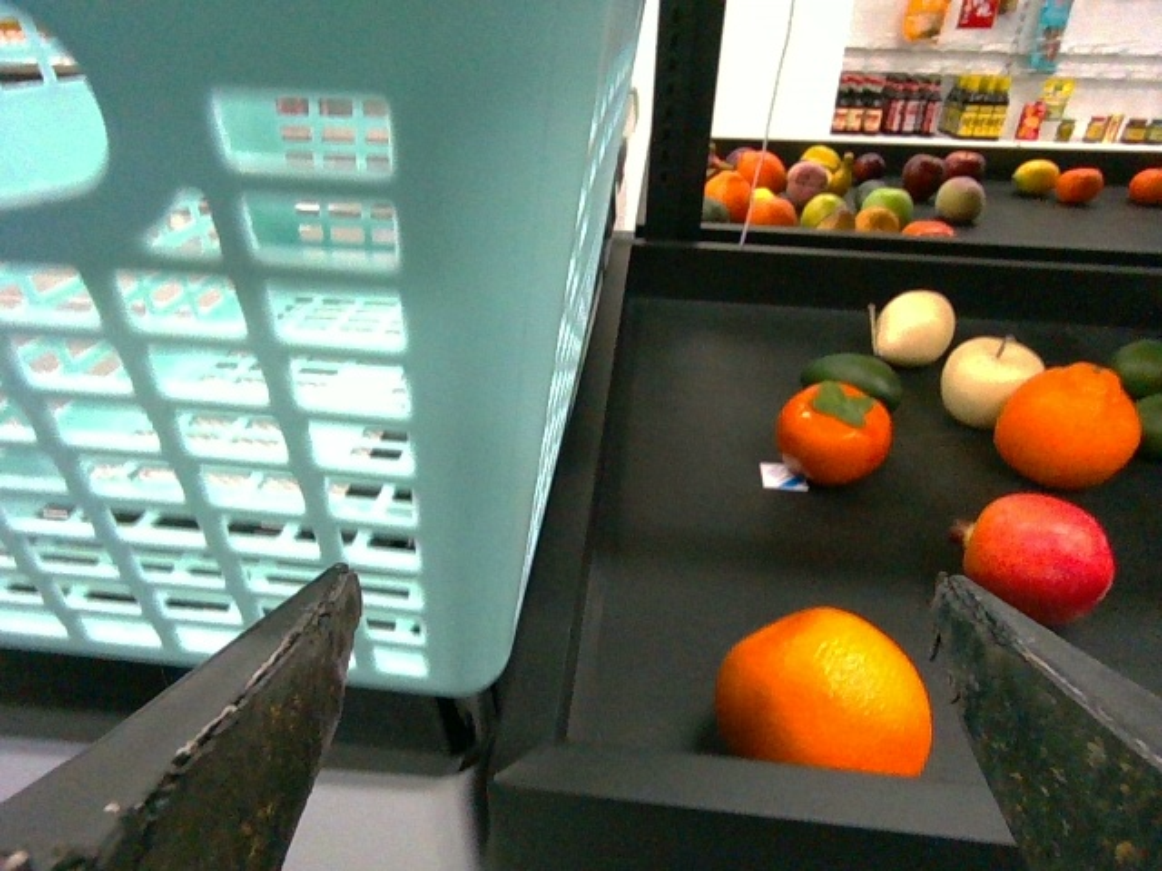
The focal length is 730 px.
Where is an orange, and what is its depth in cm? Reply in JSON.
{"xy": [821, 690], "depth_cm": 29.4}
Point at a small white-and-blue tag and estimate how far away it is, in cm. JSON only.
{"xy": [776, 476], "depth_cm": 58.7}
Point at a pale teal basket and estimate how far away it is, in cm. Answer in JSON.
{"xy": [349, 354], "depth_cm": 14.9}
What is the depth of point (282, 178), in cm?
12.4
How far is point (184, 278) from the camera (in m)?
0.141
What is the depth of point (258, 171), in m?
0.124
